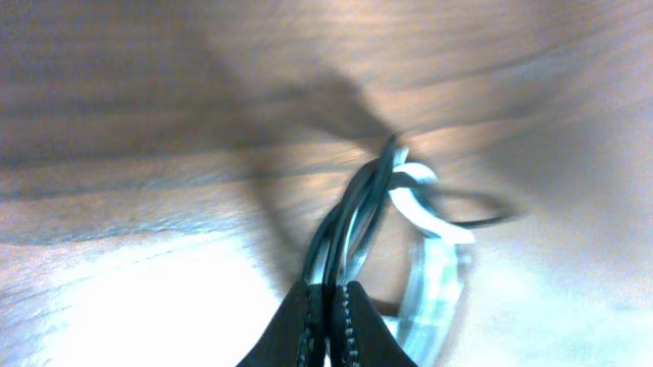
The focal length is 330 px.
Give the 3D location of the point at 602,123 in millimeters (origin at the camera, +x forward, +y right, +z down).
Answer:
(301, 252, -55)

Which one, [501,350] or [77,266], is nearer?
[77,266]

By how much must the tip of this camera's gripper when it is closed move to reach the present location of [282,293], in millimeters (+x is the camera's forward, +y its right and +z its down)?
(73, -23, 22)

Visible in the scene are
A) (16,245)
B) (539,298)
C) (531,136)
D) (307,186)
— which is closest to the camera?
(16,245)

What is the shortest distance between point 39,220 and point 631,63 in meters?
0.462

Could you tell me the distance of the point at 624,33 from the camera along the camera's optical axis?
30.6 cm

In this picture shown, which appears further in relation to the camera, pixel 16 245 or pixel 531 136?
pixel 531 136

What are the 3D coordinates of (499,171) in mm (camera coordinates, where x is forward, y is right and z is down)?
(239, 123, -9)

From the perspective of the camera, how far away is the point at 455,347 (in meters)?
0.233

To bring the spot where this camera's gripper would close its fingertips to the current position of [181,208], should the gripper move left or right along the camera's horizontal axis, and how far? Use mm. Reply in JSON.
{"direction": "left", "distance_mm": 63}

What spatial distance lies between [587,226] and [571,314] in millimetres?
83

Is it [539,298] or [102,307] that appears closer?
[102,307]

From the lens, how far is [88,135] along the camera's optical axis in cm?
12.5

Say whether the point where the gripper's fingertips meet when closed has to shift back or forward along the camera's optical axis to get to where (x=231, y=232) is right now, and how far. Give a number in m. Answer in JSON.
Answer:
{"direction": "forward", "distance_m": 0.058}

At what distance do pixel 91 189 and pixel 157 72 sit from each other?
0.053 m

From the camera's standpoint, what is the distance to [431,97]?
0.664 feet

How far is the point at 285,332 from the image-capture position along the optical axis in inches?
2.57

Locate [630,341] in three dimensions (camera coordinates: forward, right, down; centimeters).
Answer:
(37.0, 33.8, 17.7)

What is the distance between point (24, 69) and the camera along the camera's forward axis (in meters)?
0.115

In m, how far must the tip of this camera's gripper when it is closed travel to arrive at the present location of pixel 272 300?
0.080

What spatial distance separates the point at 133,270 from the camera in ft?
0.446

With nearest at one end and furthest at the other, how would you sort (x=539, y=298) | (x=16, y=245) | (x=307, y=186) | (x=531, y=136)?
1. (x=16, y=245)
2. (x=307, y=186)
3. (x=531, y=136)
4. (x=539, y=298)

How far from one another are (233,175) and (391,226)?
0.318 feet

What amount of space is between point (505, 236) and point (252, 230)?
0.193m

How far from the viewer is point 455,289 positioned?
0.228 meters

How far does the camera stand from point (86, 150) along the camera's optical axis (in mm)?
125

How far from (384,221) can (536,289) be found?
17.5 cm
